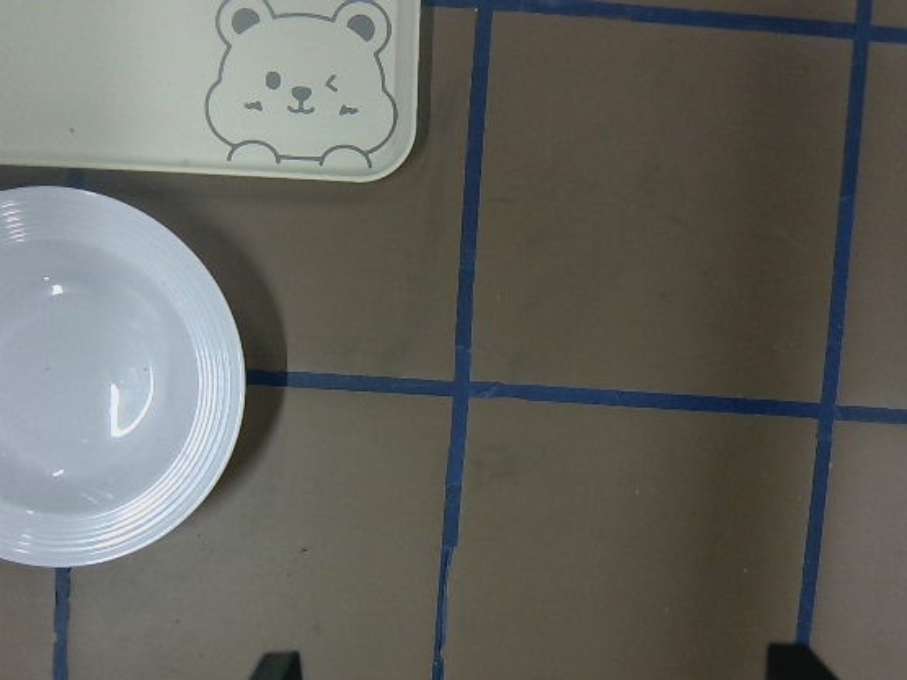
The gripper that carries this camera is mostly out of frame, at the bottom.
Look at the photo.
**how far in front of the tool tip is the empty white round plate at (x=79, y=398), along the approach
Answer in a sentence.**
I'd say 12.4 inches.

**Which way is the empty white round plate at (x=79, y=398), left or right of the gripper jaws? Tell me briefly.**
Left, that's it.

**Tell me whether the empty white round plate at (x=79, y=398) is above or below the gripper axis in the wrist view, and how far. Tell me briefly.**
Around 1.0 inches up, I think.

